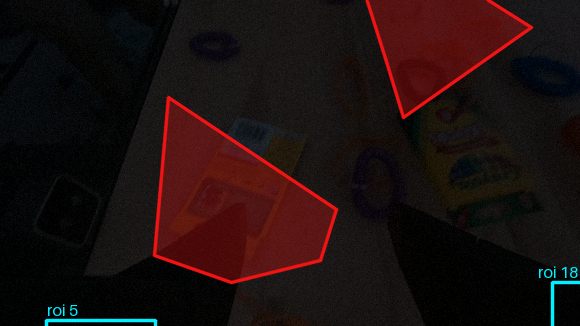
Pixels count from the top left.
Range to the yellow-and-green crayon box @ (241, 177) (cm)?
From where the picture was taken, the yellow-and-green crayon box @ (241, 177) is about 24.0 cm away.
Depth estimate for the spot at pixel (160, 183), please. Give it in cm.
The estimated depth of the spot at pixel (160, 183) from the camera is 25.4 cm.
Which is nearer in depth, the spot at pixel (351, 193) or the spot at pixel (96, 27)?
Checking the spot at pixel (351, 193) against the spot at pixel (96, 27), the one with less depth is the spot at pixel (351, 193).
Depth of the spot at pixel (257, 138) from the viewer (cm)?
In camera coordinates, the spot at pixel (257, 138) has a depth of 25.9 cm.
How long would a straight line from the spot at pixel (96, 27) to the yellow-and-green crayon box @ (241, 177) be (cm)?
The estimated distance from the yellow-and-green crayon box @ (241, 177) to the spot at pixel (96, 27) is 108.3 cm.
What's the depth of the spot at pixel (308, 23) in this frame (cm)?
The spot at pixel (308, 23) has a depth from the camera of 35.9 cm.
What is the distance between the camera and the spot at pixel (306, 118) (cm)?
In camera coordinates, the spot at pixel (306, 118) has a depth of 28.1 cm.
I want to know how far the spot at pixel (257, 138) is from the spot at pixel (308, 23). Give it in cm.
The vector from the spot at pixel (257, 138) to the spot at pixel (308, 23) has a length of 18.6 cm.
